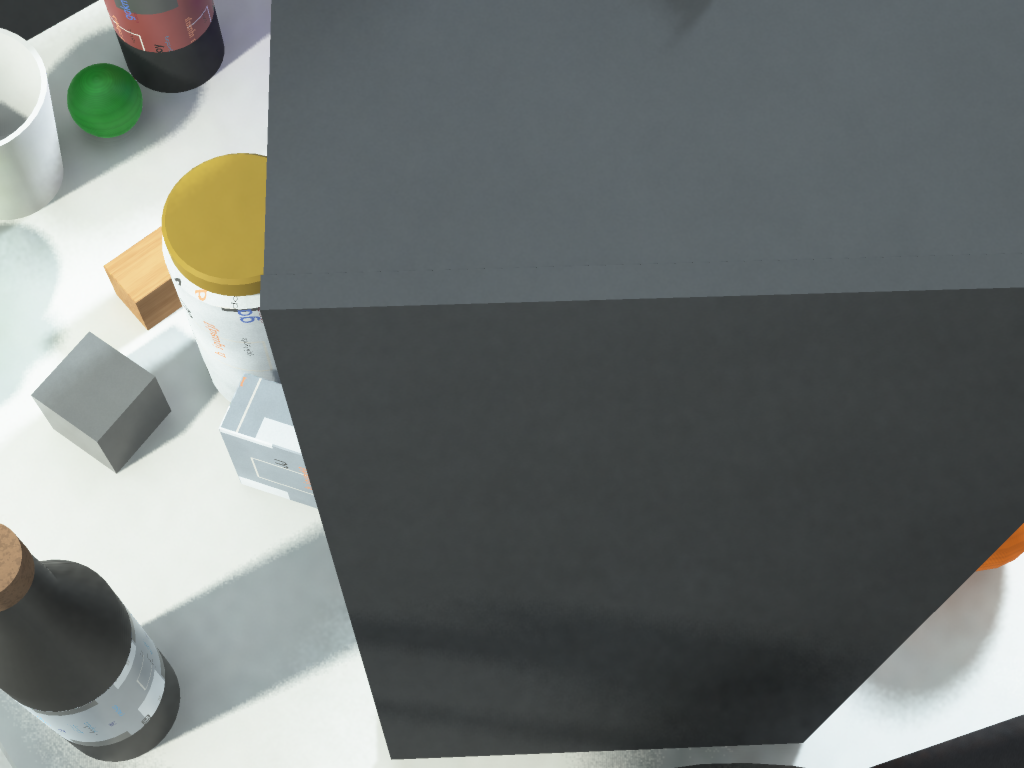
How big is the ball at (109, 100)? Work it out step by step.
Real size ≈ 4.2 cm
Edge pixels: (67, 100), (142, 100)
Size in the image = 142 - 67 = 75 px
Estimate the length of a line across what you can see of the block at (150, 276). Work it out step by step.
Real size ≈ 4.3 cm
Edge pixels: (130, 248), (174, 311)
Size in the image = √((174 - 130)² + (311 - 248)²) = 77 px
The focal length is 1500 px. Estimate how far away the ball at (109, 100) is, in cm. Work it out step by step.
Depth = focal length · real size / size in the image = 1500 · 4.2 / 75 = 84.0 cm
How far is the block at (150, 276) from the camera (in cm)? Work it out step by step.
Depth = focal length · real size / size in the image = 1500 · 4.3 / 77 = 83.8 cm
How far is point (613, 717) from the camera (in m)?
0.672
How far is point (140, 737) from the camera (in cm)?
71.5
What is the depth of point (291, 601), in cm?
77.3
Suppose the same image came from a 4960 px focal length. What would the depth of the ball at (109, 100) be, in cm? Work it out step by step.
Depth = focal length · real size / size in the image = 4960 · 4.2 / 75 = 277.8 cm
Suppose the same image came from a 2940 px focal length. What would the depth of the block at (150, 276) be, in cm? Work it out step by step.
Depth = focal length · real size / size in the image = 2940 · 4.3 / 77 = 164.2 cm
